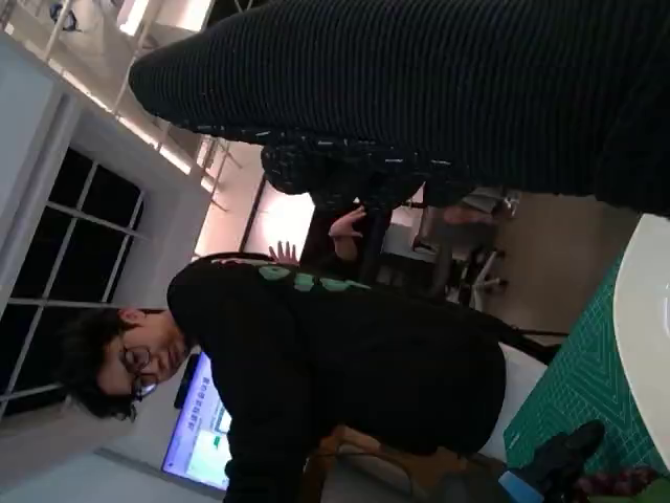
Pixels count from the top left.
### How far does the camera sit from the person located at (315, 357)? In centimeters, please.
That's 62.6 cm.

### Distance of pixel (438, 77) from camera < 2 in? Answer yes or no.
no

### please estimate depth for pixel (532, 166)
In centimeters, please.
Around 6.3 cm.

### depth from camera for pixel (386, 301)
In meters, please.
It's about 0.677 m away.

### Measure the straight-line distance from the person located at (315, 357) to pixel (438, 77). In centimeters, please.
roughly 59.3 cm

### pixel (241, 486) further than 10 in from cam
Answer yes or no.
yes

